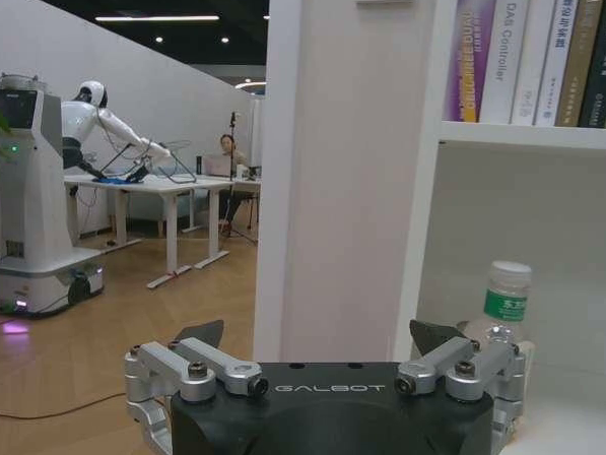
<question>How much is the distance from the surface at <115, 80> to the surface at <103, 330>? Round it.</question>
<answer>Close to 3.2 m.</answer>
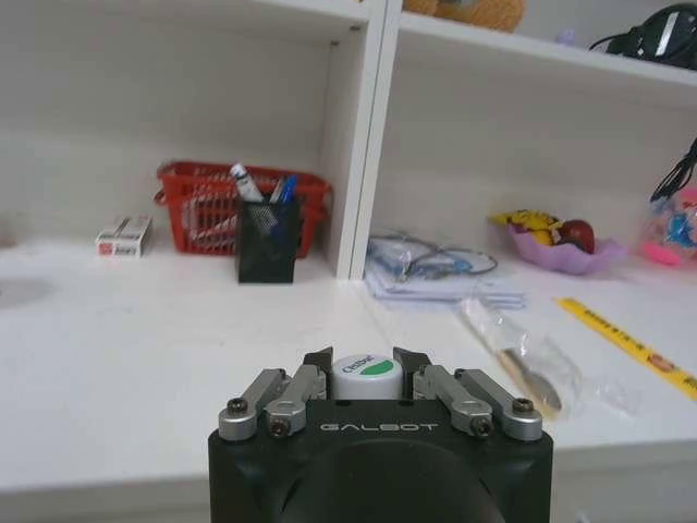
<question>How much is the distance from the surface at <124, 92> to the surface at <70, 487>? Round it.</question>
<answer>Close to 0.6 m.</answer>
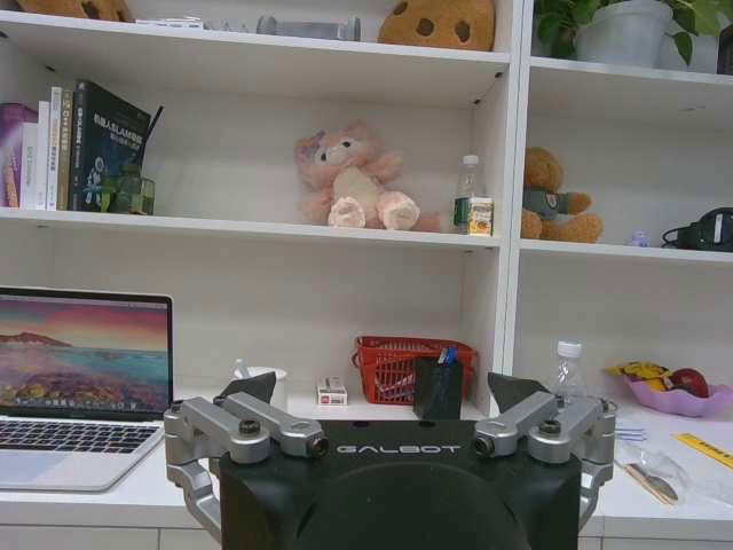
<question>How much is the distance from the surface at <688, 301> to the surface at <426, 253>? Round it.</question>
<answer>Close to 0.7 m.</answer>
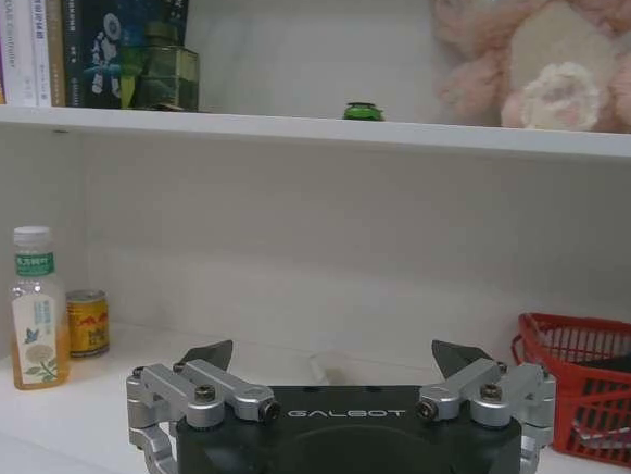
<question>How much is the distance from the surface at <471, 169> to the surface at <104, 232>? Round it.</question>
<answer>Close to 0.6 m.</answer>
